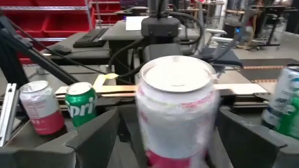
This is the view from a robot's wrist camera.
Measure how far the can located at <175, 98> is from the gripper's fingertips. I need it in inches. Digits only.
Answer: 0.5
